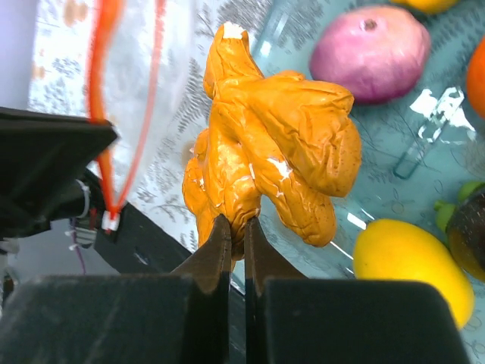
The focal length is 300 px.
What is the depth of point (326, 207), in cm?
10.6
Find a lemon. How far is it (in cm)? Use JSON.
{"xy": [395, 249], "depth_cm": 19.7}
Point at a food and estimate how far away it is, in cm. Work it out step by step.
Pixel: (373, 51)
Edge pixels: (328, 27), (419, 76)
Size in the image = sqrt((419 - 328)^2 + (76 - 27)^2) = 103 px
Real size: about 6.9 cm
Distance from the camera = focal length * real size / size in the image = 300 * 6.9 / 103 = 20.1 cm
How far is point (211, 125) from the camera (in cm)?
13.6
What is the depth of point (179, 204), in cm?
38.6
